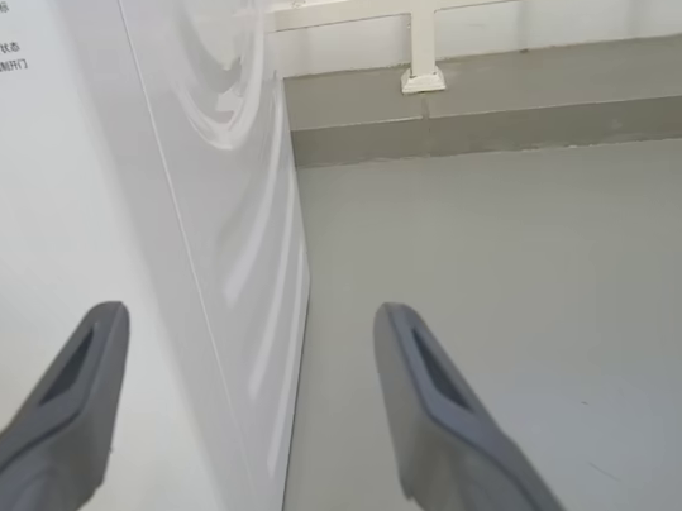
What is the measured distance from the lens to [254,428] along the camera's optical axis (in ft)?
1.42

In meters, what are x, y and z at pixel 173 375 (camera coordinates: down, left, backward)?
(0.057, 0.079, -0.287)

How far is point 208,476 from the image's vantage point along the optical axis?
33.4 centimetres

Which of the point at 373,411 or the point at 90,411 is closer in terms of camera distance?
the point at 90,411

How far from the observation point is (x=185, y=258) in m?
0.30

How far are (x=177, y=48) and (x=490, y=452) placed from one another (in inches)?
10.39

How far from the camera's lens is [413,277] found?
0.76 meters

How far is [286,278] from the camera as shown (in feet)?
1.88

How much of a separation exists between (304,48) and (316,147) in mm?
175

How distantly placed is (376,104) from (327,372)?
0.47 metres

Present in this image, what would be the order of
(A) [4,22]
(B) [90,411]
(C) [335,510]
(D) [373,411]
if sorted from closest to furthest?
(B) [90,411]
(A) [4,22]
(C) [335,510]
(D) [373,411]

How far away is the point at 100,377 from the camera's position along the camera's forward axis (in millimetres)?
81

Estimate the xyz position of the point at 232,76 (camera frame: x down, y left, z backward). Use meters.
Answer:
(-0.116, 0.070, -0.389)

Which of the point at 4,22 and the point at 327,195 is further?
the point at 327,195

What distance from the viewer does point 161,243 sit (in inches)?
10.56

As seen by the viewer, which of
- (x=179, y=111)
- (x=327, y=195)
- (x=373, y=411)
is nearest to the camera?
(x=179, y=111)

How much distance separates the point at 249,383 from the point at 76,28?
11.08 inches

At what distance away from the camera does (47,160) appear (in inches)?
8.55

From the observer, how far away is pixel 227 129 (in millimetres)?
376

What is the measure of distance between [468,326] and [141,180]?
50.0cm

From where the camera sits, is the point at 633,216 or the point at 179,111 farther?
the point at 633,216

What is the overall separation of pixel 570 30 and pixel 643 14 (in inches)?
4.16

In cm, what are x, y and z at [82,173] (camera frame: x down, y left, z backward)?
(-3.1, 9.7, -22.0)
